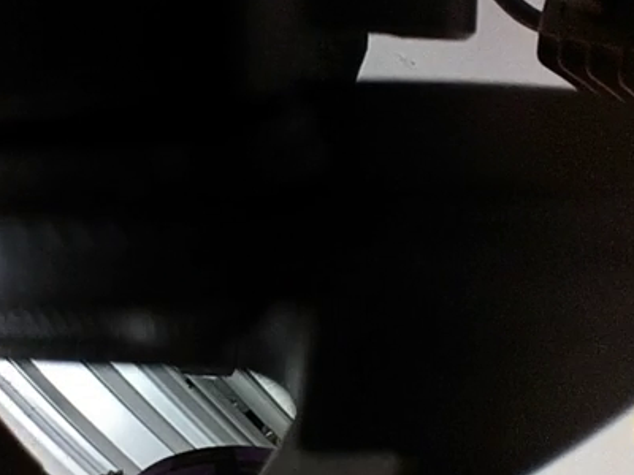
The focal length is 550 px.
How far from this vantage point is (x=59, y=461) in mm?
203

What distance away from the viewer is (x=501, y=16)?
154 millimetres

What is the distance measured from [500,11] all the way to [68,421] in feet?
0.717

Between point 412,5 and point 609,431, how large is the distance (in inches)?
9.04

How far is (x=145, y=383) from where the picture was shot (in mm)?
191

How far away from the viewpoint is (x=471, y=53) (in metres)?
0.159

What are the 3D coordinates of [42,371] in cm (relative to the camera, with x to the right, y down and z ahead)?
(-10.6, 5.4, 19.0)

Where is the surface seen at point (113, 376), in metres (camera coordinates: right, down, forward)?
(-0.075, 0.053, 0.189)

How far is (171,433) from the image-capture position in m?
0.198

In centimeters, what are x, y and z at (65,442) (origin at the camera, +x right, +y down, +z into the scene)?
(-10.3, 8.8, 20.0)

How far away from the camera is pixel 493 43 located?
0.516 feet

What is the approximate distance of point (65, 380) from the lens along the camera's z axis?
19.1 cm

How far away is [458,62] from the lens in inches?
6.32

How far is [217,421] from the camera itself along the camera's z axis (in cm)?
20.1
